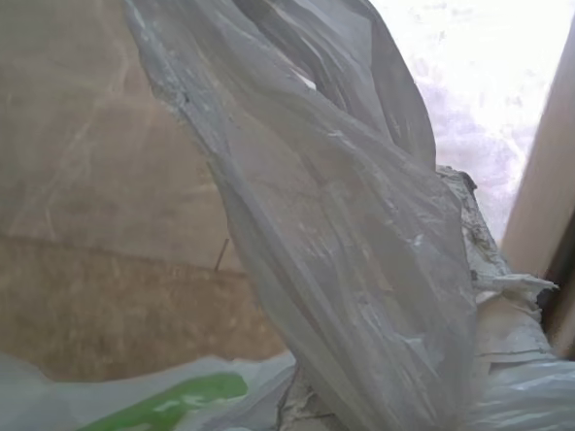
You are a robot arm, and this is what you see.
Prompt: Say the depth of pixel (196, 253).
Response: 36.9in

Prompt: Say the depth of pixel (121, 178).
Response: 41.0in

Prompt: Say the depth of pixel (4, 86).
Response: 47.5in

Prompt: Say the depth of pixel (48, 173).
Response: 41.7in

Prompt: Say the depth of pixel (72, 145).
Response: 43.2in

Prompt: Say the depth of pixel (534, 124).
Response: 41.6in

